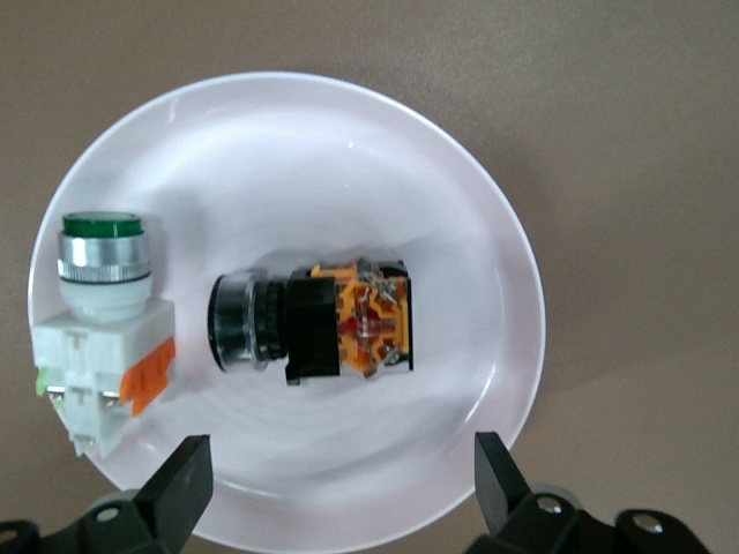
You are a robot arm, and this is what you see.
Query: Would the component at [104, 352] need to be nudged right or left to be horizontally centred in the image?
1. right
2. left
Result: 1. right
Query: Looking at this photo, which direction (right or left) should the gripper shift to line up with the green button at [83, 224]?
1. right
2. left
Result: 2. left
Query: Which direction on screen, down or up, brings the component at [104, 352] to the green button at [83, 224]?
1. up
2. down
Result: 1. up
